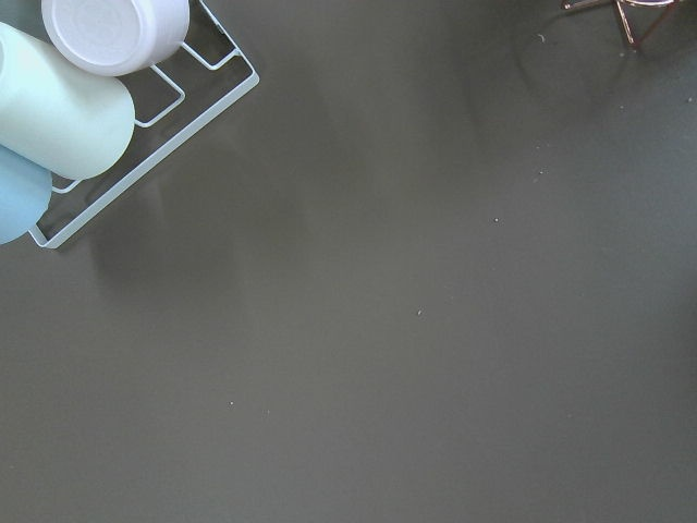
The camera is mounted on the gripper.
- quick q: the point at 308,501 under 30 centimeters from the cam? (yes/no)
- no
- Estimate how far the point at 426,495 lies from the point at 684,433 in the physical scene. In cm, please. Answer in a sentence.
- The segment joining the point at 684,433 and the point at 426,495 has a length of 18.8 centimeters.
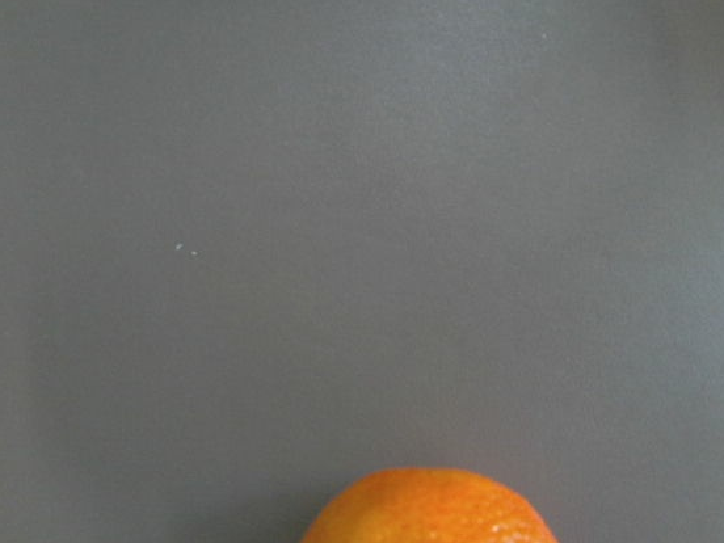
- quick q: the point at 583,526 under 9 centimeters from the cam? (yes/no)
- no
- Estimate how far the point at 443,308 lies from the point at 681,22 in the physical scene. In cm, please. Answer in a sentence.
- The segment joining the point at 681,22 and the point at 443,308 has a length of 11.7 centimeters.
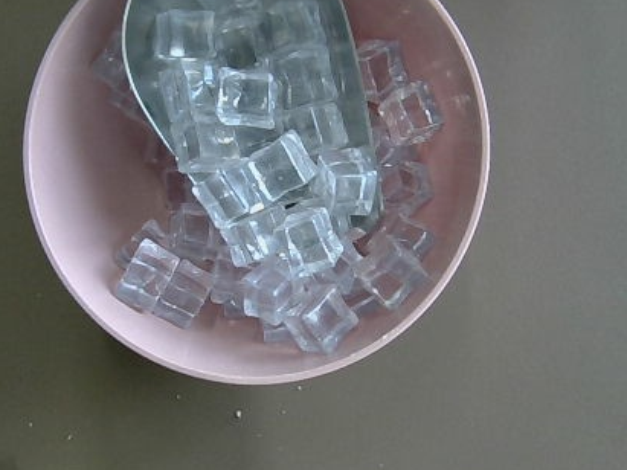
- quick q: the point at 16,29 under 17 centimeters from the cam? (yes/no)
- no
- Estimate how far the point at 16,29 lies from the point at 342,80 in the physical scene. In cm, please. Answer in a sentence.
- The segment joining the point at 342,80 and the point at 16,29 has a length of 21.5 centimeters.
